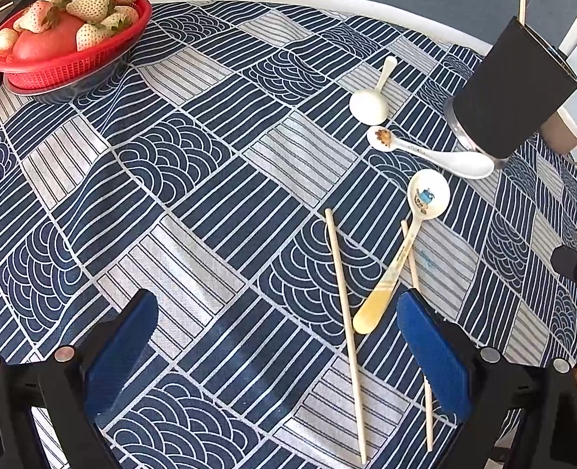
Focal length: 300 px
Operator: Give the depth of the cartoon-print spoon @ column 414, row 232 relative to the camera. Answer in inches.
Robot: 8.7 in.
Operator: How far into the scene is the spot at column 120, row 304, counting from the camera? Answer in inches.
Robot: 6.7 in.
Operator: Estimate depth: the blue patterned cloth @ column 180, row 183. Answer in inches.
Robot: 8.3 in.
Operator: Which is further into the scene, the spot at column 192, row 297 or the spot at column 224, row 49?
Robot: The spot at column 224, row 49.
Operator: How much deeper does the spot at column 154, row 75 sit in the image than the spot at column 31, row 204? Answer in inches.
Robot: 2.9 in.
